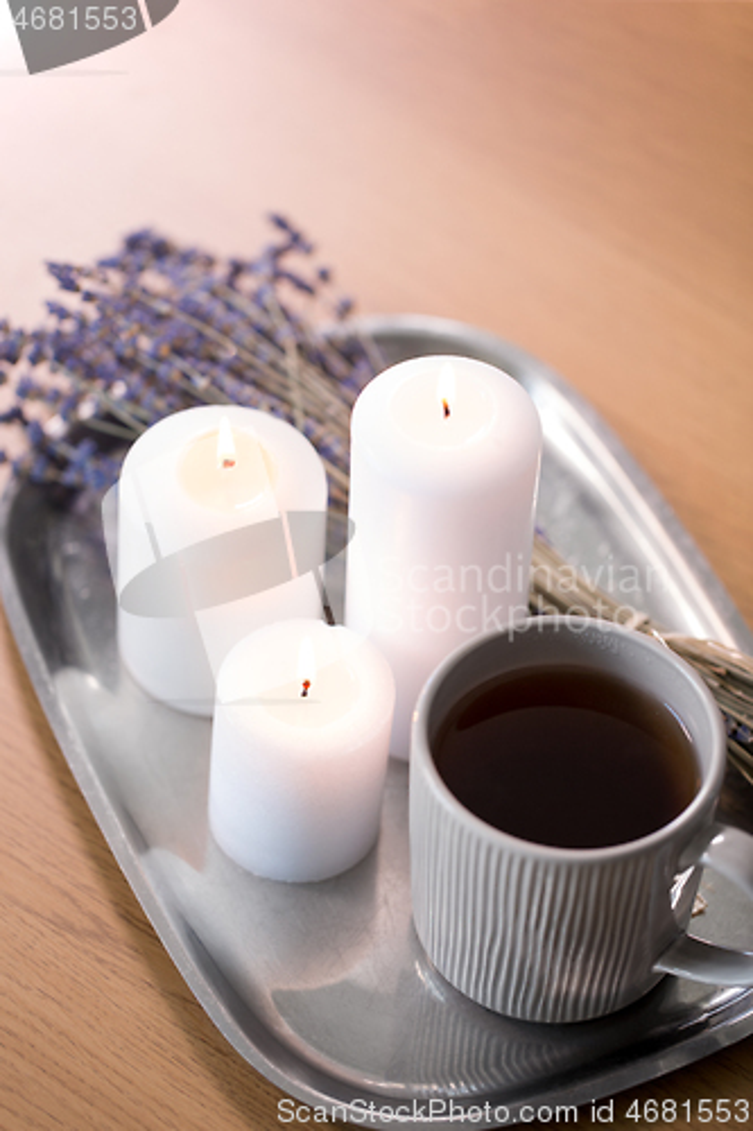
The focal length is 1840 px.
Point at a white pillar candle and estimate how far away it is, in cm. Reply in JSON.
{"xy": [437, 512], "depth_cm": 59.0}
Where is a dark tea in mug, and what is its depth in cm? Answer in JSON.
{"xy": [566, 758], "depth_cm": 57.3}
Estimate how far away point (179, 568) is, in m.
0.63
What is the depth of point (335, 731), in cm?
58.8
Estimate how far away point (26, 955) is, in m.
0.60
